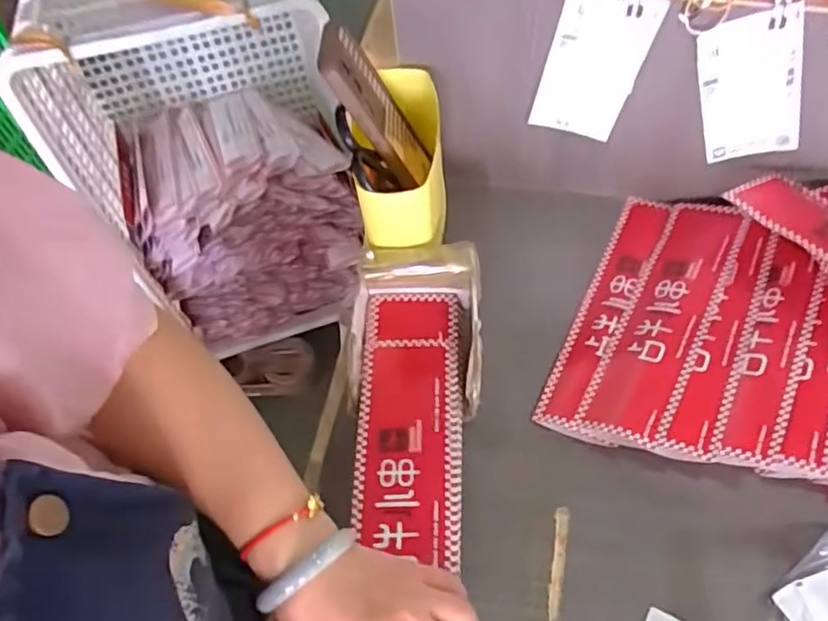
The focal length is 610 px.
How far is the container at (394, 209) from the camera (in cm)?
53.2
